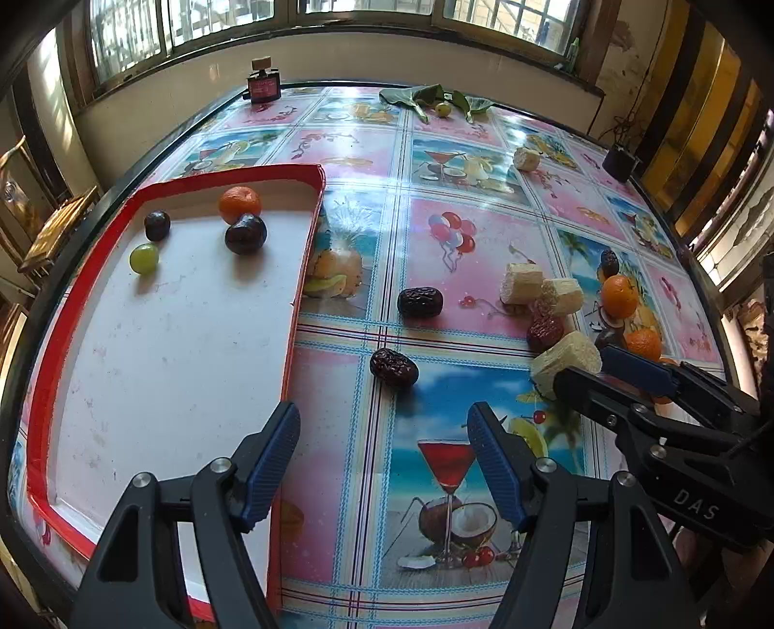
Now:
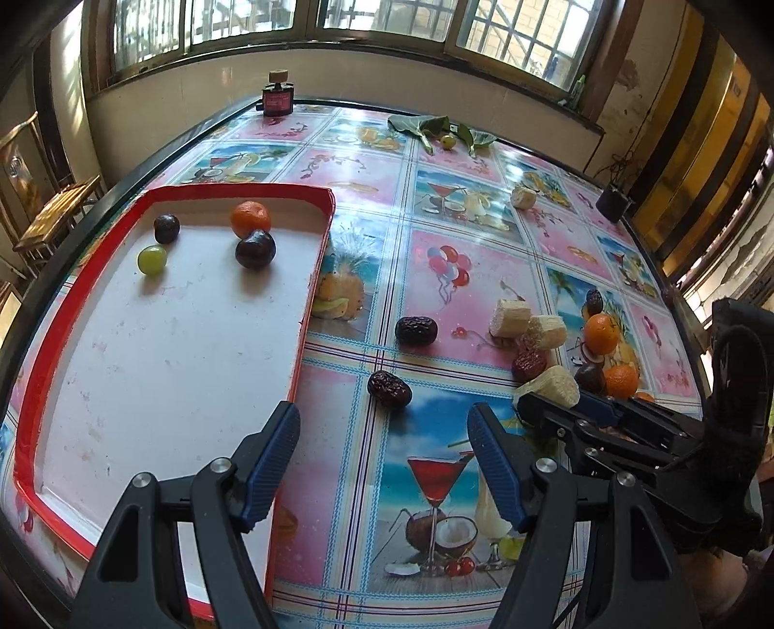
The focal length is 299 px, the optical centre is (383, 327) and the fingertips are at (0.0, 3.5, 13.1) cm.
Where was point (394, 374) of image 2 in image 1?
[398, 351]
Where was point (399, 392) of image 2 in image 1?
[404, 371]
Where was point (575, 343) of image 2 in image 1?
[593, 307]
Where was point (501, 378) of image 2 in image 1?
[515, 348]
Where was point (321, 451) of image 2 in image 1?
[324, 439]
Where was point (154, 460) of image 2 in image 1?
[155, 461]
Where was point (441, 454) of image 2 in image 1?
[454, 435]
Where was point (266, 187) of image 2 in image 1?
[255, 170]
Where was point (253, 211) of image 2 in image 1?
[240, 195]
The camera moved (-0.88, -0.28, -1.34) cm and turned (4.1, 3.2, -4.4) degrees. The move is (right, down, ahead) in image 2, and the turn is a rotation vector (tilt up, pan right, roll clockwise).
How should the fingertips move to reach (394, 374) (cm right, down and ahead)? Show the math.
In image 1: (398, 351)
Lens distortion: small
Without the rotation = (398, 351) rotated by (-4.1, -3.2, 4.4) degrees = (379, 373)
Disparity in x = 379 - 394 = -15 px
Pixels from centre = 379 - 383 = -4 px
Depth = (focal length * move right - pixels from centre * move ahead) / disparity = (299 * (-0.88) - (-4) * (-1.34)) / (-15) = (-263.12 - 5.36) / (-15) = -268.48 / (-15) = 17.9 cm
Right of the camera = (x - centre x) * depth / focal length = (394 - 383) * 17.9 / 299 = 0.7 cm
Down from the camera = (y - centre y) * depth / focal length = (374 - 327) * 17.9 / 299 = 2.8 cm
Offset = (right, down, depth) - fingertips = (0.7, 2.8, 17.9) - (0.0, 3.5, 13.1) = (0.7, -0.7, 4.8) cm
Between the fingers? no
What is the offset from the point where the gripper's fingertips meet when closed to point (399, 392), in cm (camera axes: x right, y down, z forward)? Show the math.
In image 1: (404, 371)
Lens distortion: small
Without the rotation = (404, 371) rotated by (-4.1, -3.2, 4.4) degrees = (383, 394)
Disparity in x = 383 - 399 = -16 px
Pixels from centre = 383 - 383 = 0 px
Depth = (focal length * move right - pixels from centre * move ahead) / disparity = (299 * (-0.88) - 0 * (-1.34)) / (-16) = (-263.12 - 0) / (-16) = -263.12 / (-16) = 16.4 cm
Right of the camera = (x - centre x) * depth / focal length = (399 - 383) * 16.4 / 299 = 0.9 cm
Down from the camera = (y - centre y) * depth / focal length = (392 - 327) * 16.4 / 299 = 3.6 cm
Offset = (right, down, depth) - fingertips = (0.9, 3.6, 16.4) - (0.0, 3.5, 13.1) = (0.9, 0.1, 3.3) cm
Between the fingers? no
